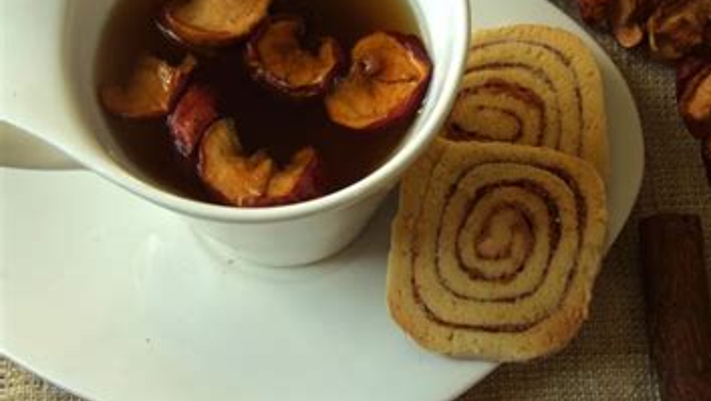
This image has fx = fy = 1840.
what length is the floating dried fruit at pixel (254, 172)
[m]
0.033 meters
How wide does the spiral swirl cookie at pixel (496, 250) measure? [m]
0.065 meters
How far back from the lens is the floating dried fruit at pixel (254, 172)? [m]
0.482 meters
